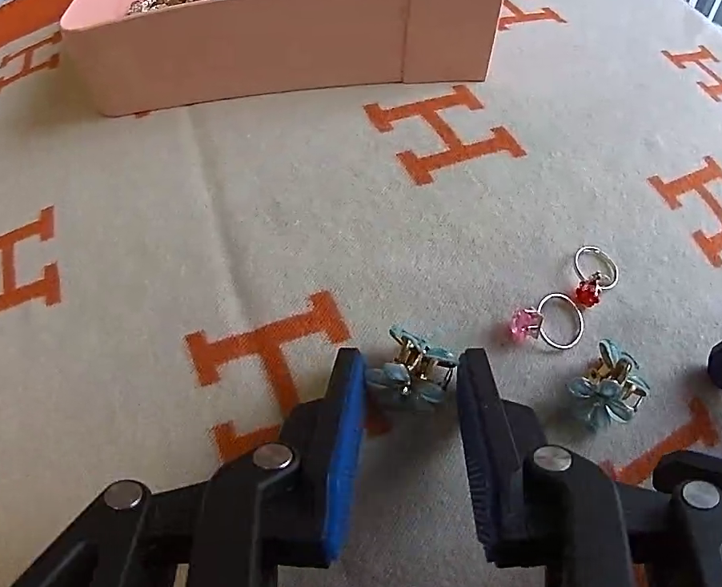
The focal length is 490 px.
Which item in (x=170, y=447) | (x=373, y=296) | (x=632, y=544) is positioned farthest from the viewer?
(x=373, y=296)

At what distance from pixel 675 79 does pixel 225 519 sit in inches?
10.37

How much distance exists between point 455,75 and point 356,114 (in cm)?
4.7

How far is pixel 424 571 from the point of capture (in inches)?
4.27

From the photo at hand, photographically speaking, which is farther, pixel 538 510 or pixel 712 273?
pixel 712 273

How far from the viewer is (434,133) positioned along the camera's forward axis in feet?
0.573

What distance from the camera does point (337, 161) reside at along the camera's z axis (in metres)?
0.168

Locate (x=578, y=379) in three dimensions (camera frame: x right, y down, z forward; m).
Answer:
(0.058, 0.025, 0.123)

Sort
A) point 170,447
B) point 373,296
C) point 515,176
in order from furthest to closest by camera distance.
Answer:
point 515,176 > point 373,296 > point 170,447

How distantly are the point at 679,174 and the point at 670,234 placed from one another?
35 mm

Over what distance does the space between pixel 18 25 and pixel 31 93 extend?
10.5cm

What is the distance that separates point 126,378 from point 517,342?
11.4 cm

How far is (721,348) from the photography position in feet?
0.392

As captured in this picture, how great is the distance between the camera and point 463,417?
0.104m

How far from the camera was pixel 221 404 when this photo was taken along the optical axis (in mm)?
130

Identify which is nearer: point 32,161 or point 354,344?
point 354,344

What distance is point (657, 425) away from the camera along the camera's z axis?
0.122m

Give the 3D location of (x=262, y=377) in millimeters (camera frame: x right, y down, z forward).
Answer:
(-27, 23, 133)

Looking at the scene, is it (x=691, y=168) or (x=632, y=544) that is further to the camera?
(x=691, y=168)

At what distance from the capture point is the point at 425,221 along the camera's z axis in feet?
0.512

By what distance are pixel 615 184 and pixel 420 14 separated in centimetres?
9.7

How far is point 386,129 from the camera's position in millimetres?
176

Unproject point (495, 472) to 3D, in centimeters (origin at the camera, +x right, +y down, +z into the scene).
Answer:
(2.2, 3.1, 7.9)
